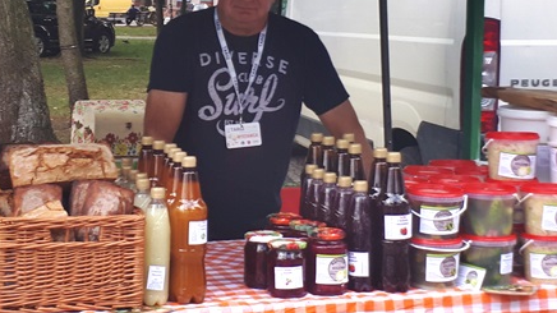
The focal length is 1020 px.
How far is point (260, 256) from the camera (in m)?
2.19
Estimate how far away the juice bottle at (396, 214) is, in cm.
212.5
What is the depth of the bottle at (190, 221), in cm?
210.8
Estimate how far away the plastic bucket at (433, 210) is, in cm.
236.2
